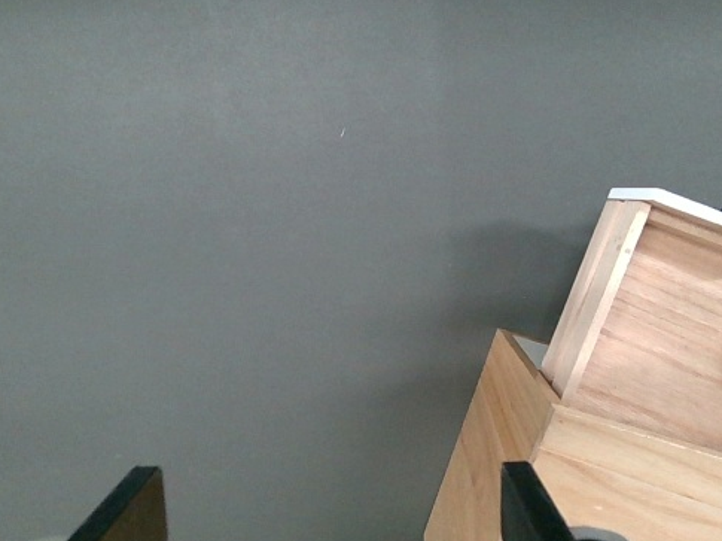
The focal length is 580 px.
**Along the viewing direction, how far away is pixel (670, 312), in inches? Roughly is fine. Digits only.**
19

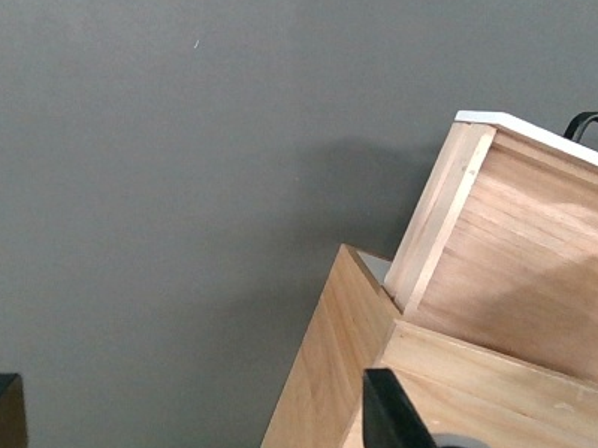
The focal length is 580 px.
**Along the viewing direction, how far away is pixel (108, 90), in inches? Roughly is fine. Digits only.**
22

